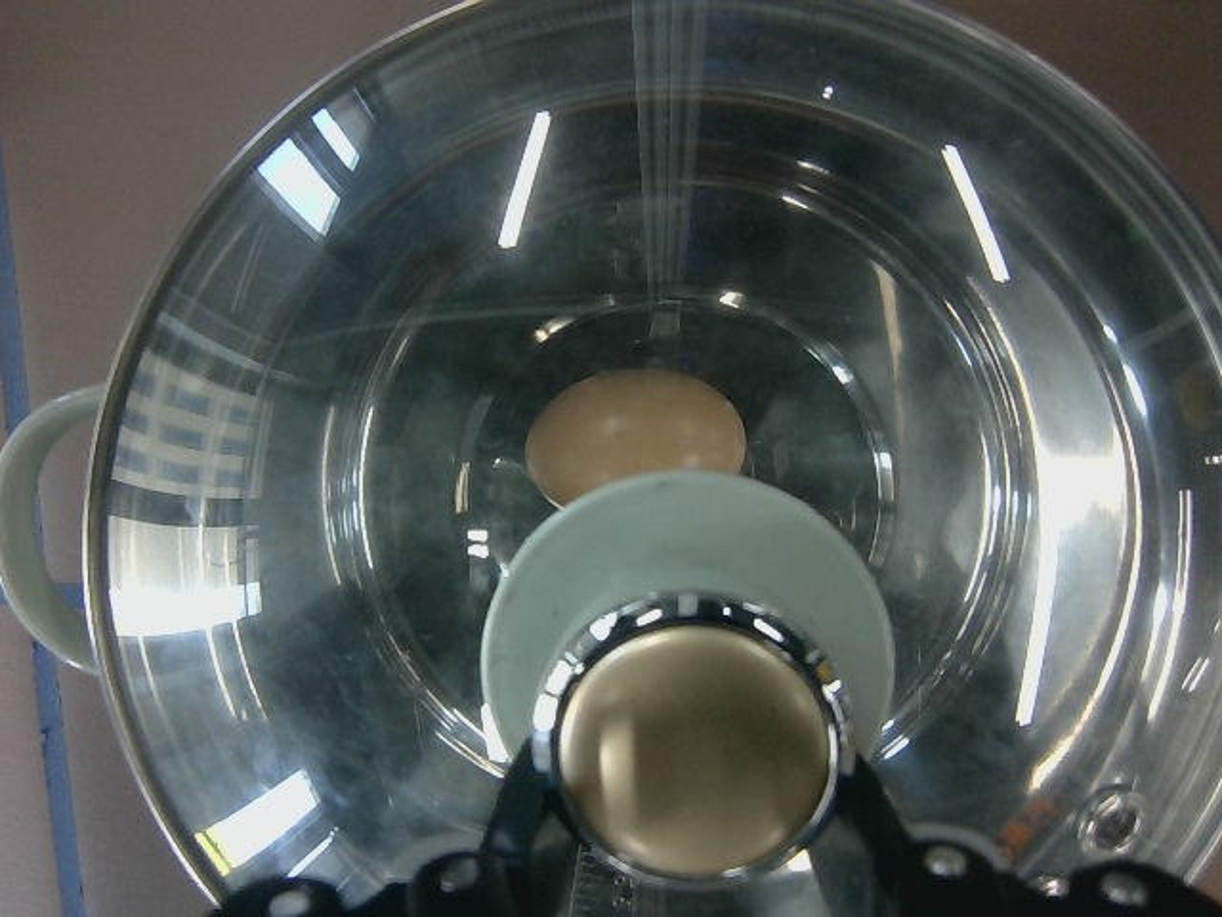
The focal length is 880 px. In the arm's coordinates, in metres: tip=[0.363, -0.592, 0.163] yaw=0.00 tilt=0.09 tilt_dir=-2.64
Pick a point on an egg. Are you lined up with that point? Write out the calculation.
Egg: at (617, 425)
Going straight down, the gripper lands at: (682, 784)
Gap right in the picture ≈ -0.019 m
Gap up in the picture ≈ 0.055 m
Picture right, in the arm's axes = (cos(yaw), sin(yaw)) = (cos(0.00), sin(0.00)) = (1.000, 0.000)
Picture up, in the arm's axes = (-sin(yaw), cos(yaw)) = (0.000, 1.000)
Move = gap right · picture right + gap up · picture up = -0.019 · (1.000, 0.000) + 0.055 · (0.000, 1.000) = (-0.019, 0.055) m
New position = tip + move = (0.363, -0.592) + (-0.019, 0.055) = (0.344, -0.537) m
Distance to move = √((-0.019)² + 0.055²) = 0.058 m
Lined up (within 0.02 m)? 0.058 ≥ 0.02, so no
